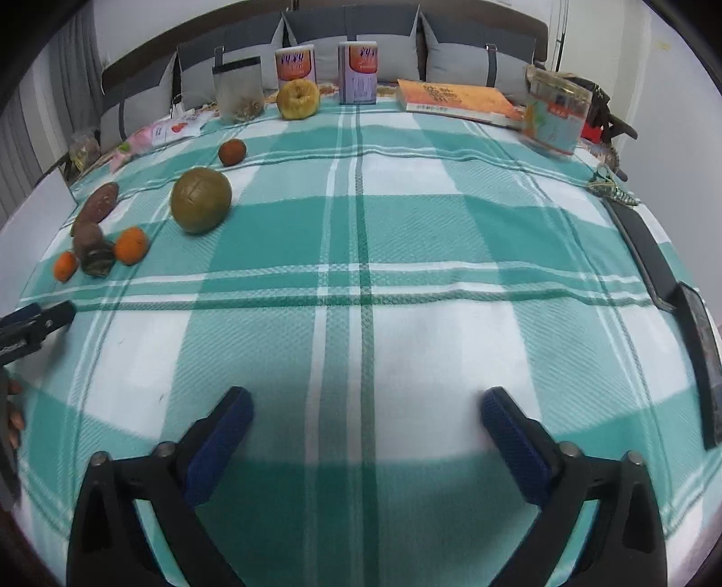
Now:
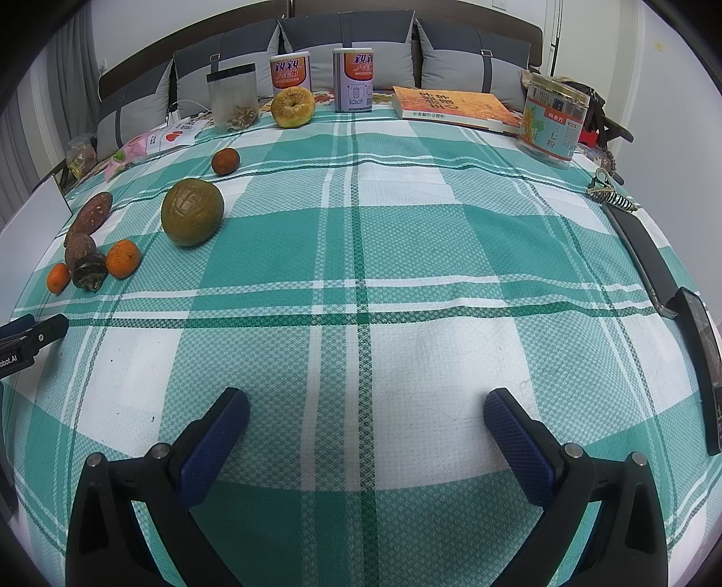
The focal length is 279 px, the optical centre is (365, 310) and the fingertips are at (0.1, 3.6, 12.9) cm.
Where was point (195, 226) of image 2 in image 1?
[204, 213]
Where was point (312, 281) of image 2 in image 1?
[317, 265]
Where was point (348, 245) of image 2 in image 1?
[352, 232]
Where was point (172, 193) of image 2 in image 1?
[181, 181]
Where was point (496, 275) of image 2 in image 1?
[495, 261]
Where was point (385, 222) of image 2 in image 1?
[388, 210]
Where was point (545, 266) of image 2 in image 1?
[543, 255]
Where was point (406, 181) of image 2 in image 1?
[409, 172]
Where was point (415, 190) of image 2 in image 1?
[417, 181]
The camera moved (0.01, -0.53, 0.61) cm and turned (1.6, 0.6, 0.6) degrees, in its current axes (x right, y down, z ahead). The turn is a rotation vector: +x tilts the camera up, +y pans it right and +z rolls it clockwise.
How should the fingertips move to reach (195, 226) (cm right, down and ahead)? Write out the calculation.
In image 1: (204, 213)
Lens distortion: too large to triangulate
Depth by eye ≈ 15.5 cm
Right of the camera ≈ -11.4 cm
Down from the camera ≈ -5.6 cm
From the fingertips = (right, down, depth) - fingertips = (-11.4, -5.6, 15.5) - (0.1, 3.6, 12.9) = (-11.5, -9.2, 2.6) cm
Between the fingers? no
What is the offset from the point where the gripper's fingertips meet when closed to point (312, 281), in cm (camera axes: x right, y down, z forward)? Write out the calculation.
In image 1: (317, 265)
Lens distortion: small
With the camera's turn undone = (317, 265) rotated by (-1.6, -0.6, -0.6) degrees = (314, 273)
Parallax in y = 273 - 281 = -8 px, too small to triangulate
Depth by eye ≈ 15.0 cm
Right of the camera = (x - centre x) · depth / focal length = (312 - 365) · 15.0 / 279 = -2.8 cm
Down from the camera = (y - centre y) · depth / focal length = (281 - 310) · 15.0 / 279 = -1.6 cm
From the fingertips = (right, down, depth) - fingertips = (-2.8, -1.6, 15.0) - (0.1, 3.6, 12.9) = (-2.9, -5.2, 2.1) cm
Between the fingers? no
